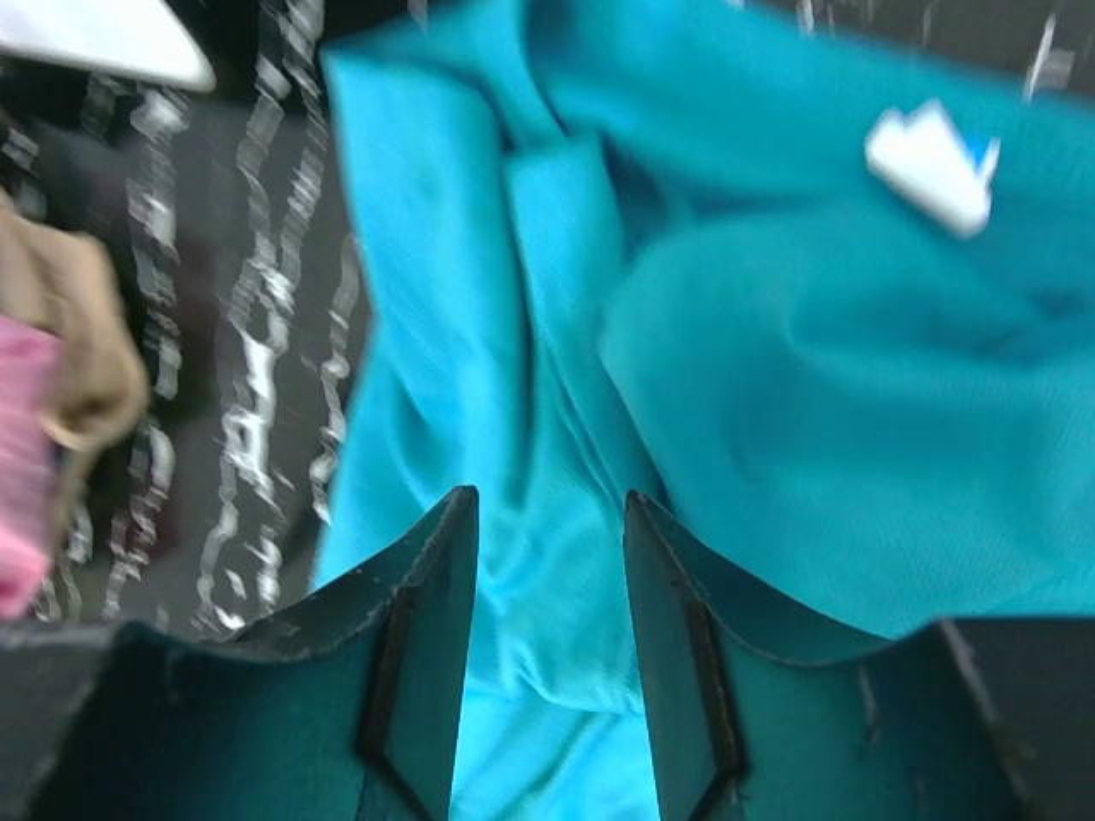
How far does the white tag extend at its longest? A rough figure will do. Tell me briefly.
It's about 29 mm long.
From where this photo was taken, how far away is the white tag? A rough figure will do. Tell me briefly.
About 137 mm from the camera.
